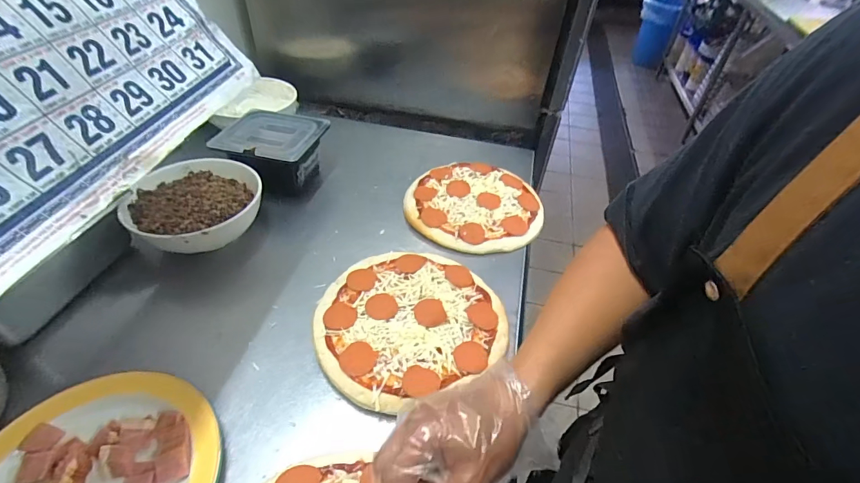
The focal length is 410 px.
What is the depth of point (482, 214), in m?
0.743
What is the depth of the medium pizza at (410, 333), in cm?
56.7
